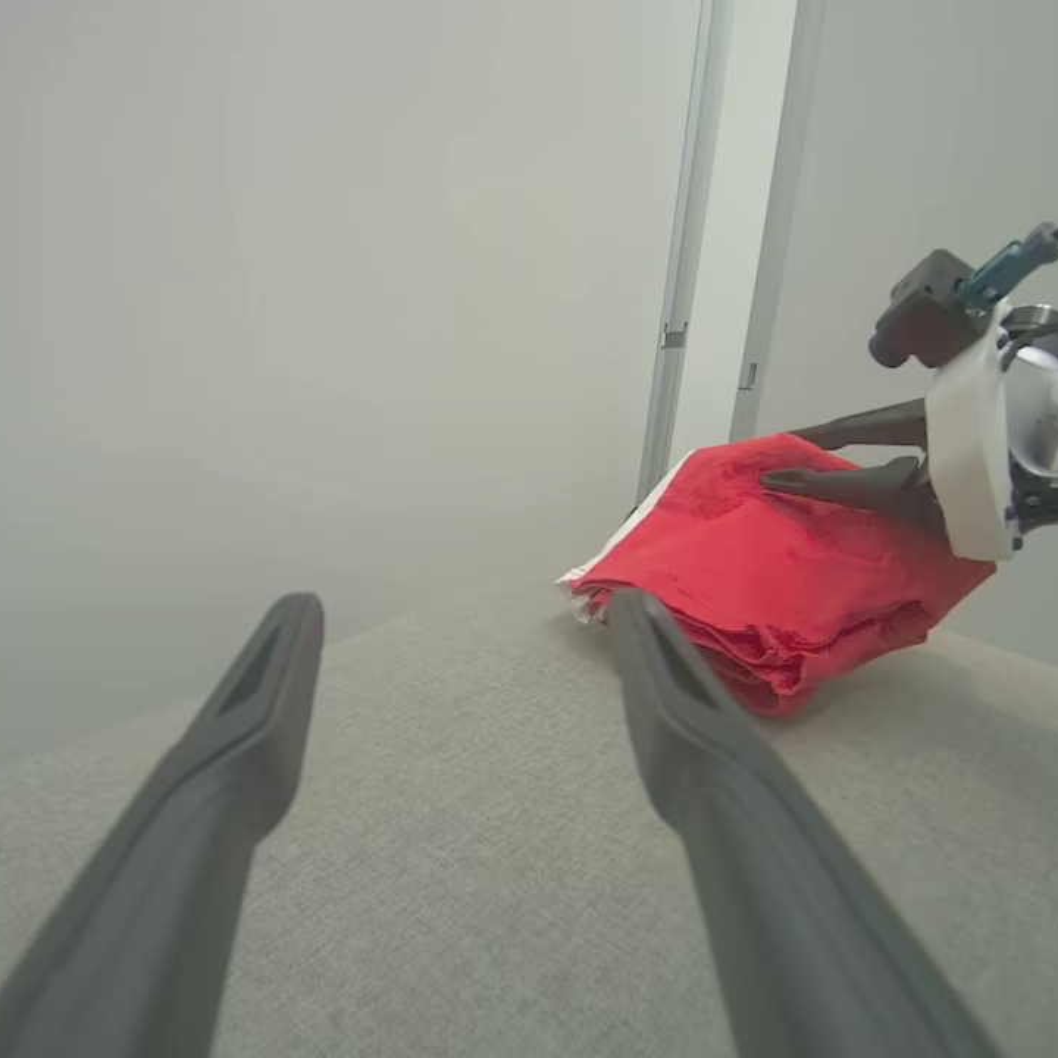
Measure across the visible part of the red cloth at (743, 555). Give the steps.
True size ≈ 13.9 cm
Opposite edges: (658, 495), (881, 654)
Size in the image = √((881 - 658)² + (654 - 495)²) = 274 px
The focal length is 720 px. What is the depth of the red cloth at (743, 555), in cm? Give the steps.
Distance = focal length · true size / size in the image = 720 · 13.9 / 274 = 36.5 cm
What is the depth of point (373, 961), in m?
0.205
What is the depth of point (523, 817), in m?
0.264
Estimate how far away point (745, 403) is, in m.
0.966
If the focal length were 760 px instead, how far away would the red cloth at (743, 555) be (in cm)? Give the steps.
Distance = focal length · true size / size in the image = 760 · 13.9 / 274 = 38.6 cm
